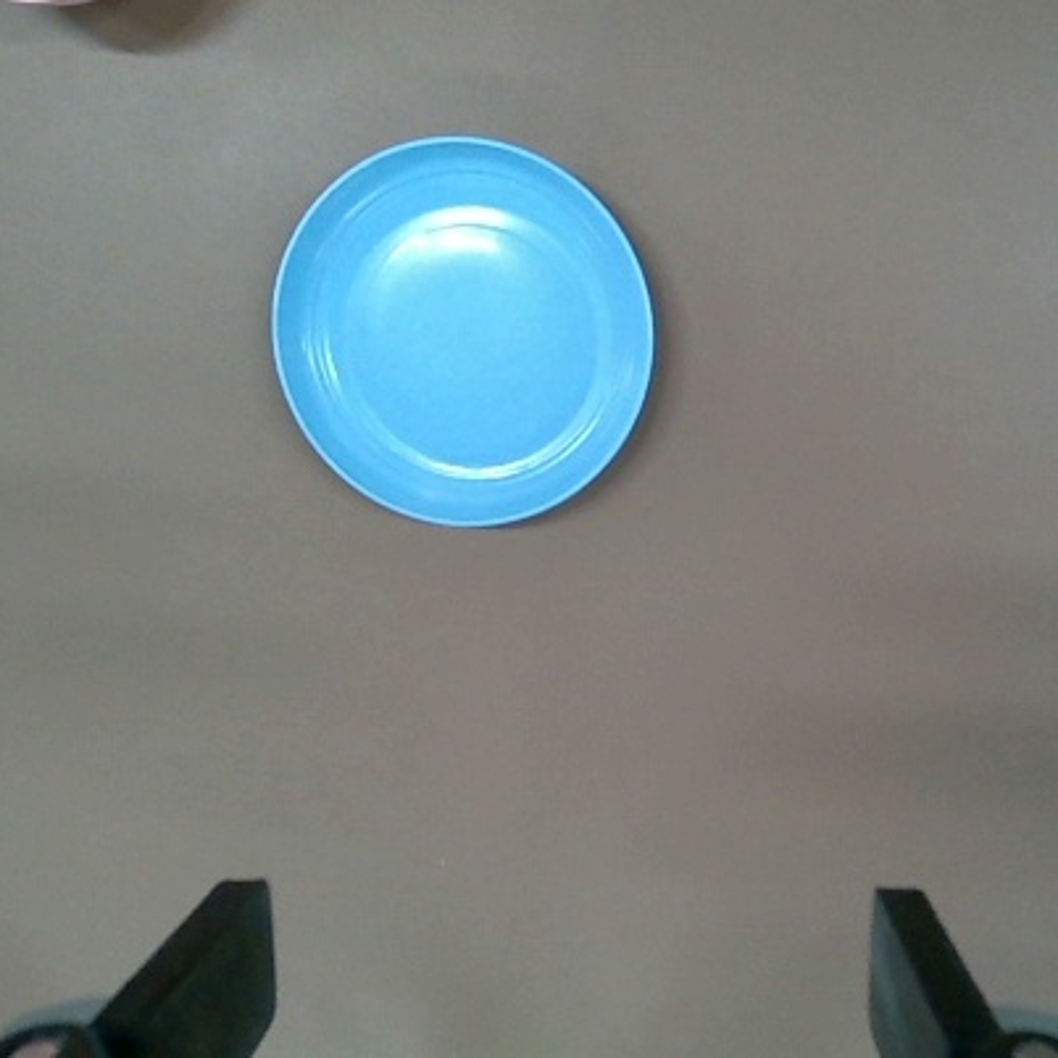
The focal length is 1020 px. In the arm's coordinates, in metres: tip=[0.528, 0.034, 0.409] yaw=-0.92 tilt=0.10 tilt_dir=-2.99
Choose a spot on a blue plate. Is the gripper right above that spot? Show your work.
Blue plate: at (464, 319)
Spot straight below the gripper: (656, 501)
Gap right in the image ≈ -0.100 m
Gap up in the image ≈ 0.099 m
Image right, in the arm's axes = (cos(yaw), sin(yaw)) = (cos(-0.92), sin(-0.92)) = (0.606, -0.796)
Image up, in the arm's axes = (-sin(yaw), cos(yaw)) = (0.796, 0.606)
Move = gap right × image right + gap up × image up = -0.100 × (0.606, -0.796) + 0.099 × (0.796, 0.606) = (0.018, 0.140) m
Target = tip + move = (0.528, 0.034) + (0.018, 0.140) = (0.546, 0.174) m
Length of the move = √(0.018² + 0.140²) = 0.141 m
Lined up (within 0.02 m)? 0.141 ≥ 0.02, so no
